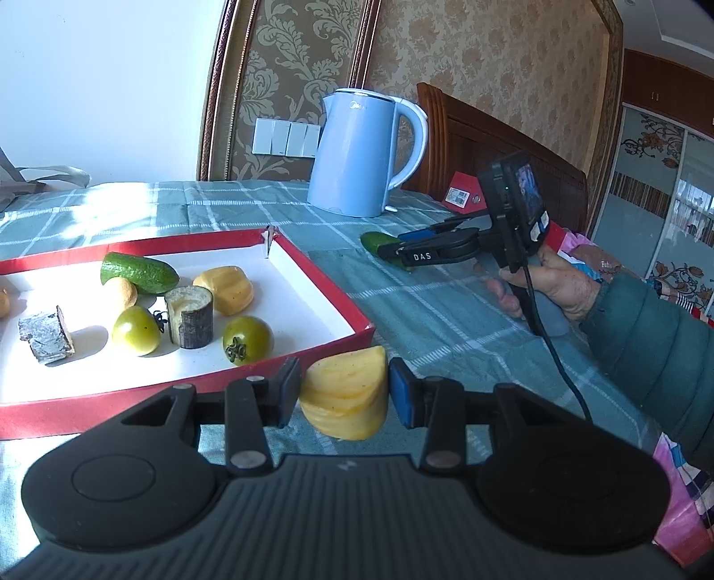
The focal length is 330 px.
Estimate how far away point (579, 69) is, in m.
1.386
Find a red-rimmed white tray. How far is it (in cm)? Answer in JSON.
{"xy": [313, 319], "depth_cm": 28.1}
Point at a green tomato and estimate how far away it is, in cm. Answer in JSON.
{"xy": [249, 341], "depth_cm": 19.8}
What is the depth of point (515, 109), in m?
1.236
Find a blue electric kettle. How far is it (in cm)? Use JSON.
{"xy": [353, 180], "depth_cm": 57.4}
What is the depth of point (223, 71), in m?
0.600
